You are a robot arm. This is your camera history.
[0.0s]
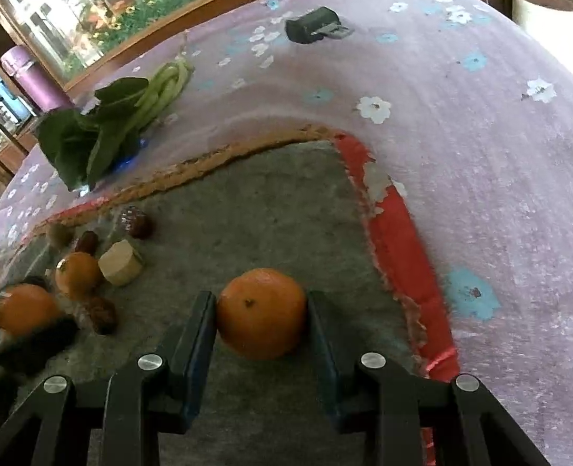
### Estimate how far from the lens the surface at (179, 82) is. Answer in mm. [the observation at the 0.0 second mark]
342

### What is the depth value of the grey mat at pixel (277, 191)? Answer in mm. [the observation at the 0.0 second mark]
172

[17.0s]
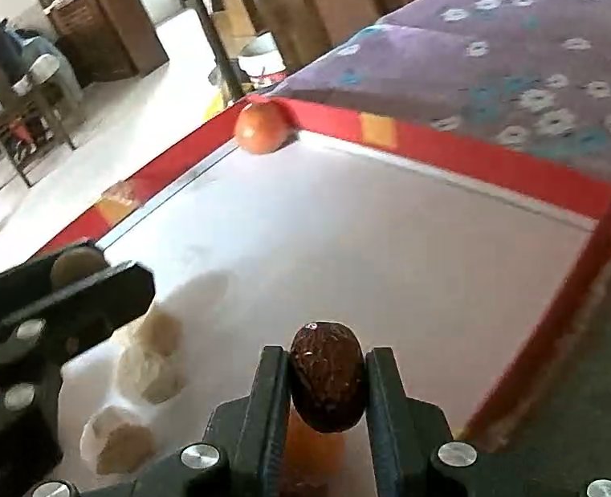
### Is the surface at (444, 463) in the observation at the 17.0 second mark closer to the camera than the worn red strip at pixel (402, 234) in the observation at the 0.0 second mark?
Yes

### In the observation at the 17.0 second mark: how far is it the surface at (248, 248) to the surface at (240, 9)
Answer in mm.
2025

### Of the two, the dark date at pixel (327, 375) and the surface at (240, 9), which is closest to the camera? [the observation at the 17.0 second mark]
dark date at pixel (327, 375)

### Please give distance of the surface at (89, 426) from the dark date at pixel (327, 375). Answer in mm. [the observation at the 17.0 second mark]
110

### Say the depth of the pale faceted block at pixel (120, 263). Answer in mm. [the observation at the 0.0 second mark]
176

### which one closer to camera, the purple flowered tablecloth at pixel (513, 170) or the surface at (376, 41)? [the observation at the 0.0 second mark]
purple flowered tablecloth at pixel (513, 170)

